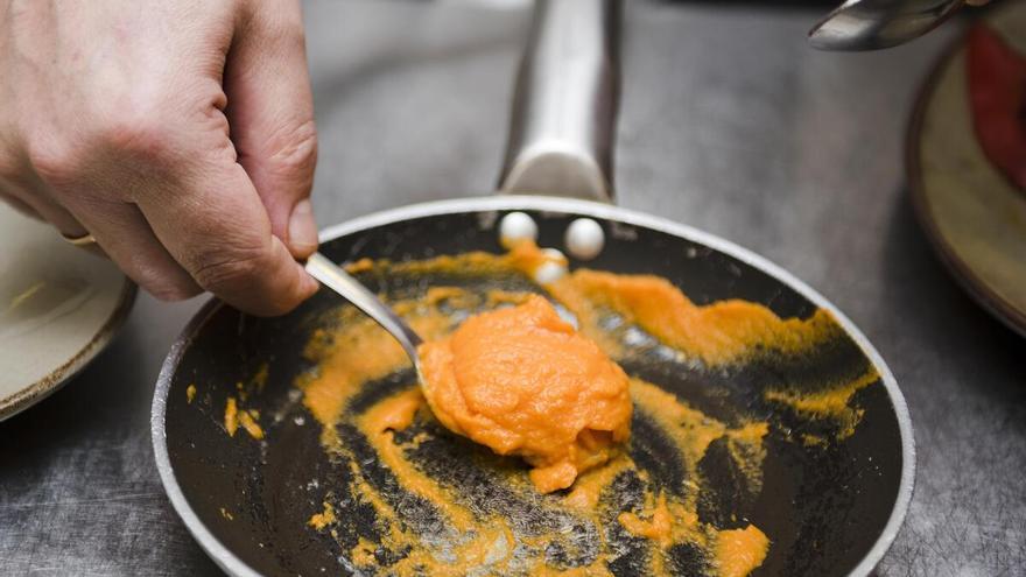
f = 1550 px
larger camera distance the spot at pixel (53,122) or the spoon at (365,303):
The spoon at (365,303).
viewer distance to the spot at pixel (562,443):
40.5cm.
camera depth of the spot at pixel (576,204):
45.3cm.
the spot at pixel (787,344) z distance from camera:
42.7cm.
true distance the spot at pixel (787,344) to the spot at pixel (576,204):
7.4cm.
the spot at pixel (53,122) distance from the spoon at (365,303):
9.9cm.
